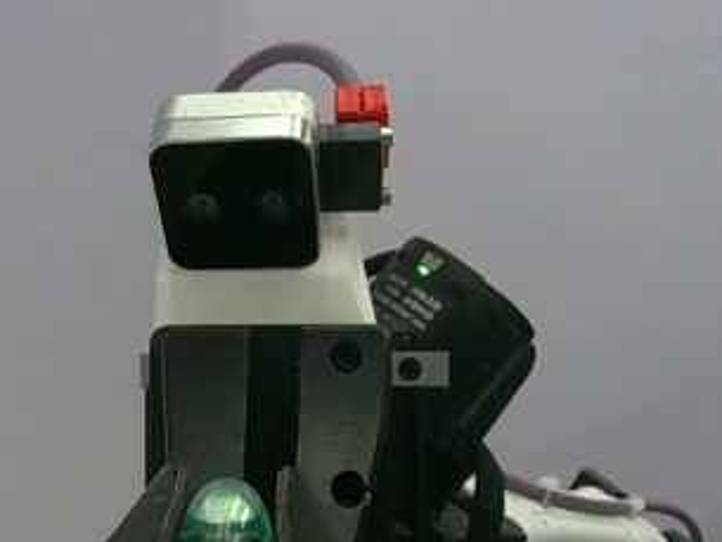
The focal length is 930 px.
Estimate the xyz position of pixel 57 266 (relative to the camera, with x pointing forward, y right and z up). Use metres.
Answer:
(0.792, -0.265, 0.004)

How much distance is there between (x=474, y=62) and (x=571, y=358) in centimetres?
25.3

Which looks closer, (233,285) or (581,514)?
(233,285)

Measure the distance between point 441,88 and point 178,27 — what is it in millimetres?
224

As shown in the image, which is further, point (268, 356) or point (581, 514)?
point (581, 514)

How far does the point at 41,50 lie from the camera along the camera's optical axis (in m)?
0.791

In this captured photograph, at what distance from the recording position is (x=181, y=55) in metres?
0.787

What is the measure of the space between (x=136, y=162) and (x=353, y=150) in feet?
1.931

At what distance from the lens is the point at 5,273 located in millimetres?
793

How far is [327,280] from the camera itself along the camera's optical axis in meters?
0.242

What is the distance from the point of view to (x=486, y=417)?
335 millimetres

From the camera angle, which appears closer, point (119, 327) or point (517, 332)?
point (517, 332)

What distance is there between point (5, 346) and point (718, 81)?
63.0 centimetres

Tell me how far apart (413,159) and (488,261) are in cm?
10.4

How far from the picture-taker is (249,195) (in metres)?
0.235

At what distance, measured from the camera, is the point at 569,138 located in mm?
776

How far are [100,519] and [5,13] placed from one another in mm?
447

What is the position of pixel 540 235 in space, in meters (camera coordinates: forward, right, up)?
(0.777, 0.145, 0.027)

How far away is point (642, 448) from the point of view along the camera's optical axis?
0.776m

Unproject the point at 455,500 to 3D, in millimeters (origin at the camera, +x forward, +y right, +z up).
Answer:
(344, 35, -86)

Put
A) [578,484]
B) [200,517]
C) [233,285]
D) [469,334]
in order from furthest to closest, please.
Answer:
[578,484] > [469,334] > [233,285] > [200,517]

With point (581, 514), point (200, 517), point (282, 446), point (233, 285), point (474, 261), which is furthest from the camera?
point (474, 261)

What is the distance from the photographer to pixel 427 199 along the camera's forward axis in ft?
2.559
